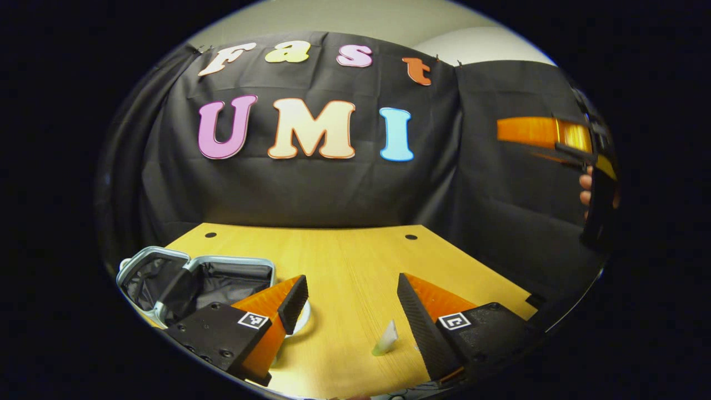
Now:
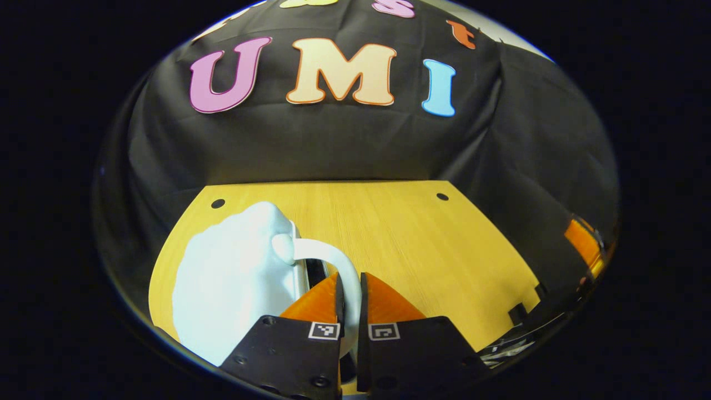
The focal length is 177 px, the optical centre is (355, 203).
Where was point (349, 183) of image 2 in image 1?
[322, 229]
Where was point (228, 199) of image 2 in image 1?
[219, 233]
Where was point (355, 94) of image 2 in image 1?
[321, 150]
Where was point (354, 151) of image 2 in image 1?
[324, 201]
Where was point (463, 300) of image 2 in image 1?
hidden
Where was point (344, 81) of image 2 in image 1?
[312, 139]
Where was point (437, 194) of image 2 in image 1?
[406, 235]
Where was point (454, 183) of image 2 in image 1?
[428, 226]
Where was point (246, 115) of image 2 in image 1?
[239, 166]
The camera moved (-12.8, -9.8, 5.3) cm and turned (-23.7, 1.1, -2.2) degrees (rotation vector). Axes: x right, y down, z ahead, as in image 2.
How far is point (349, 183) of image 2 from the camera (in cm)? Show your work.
Match in image 1: (322, 229)
Lens distortion: small
With the camera's turn undone = (322, 229) rotated by (23.7, -1.1, 2.2) degrees = (318, 153)
Disparity in x = 318 - 349 = -31 px
Pixels from centre = 318 - 355 = -37 px
Depth = (focal length * move right - pixels from centre * move ahead) / disparity = (177 * (-12.8) - (-37) * 5.3) / (-31) = (-2265.6 - (-196.1)) / (-31) = -2069.5 / (-31) = 66.8 cm
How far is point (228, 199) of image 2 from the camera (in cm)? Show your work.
Match in image 1: (219, 233)
Lens distortion: too large to triangulate
Estimated depth ≈ 49.8 cm
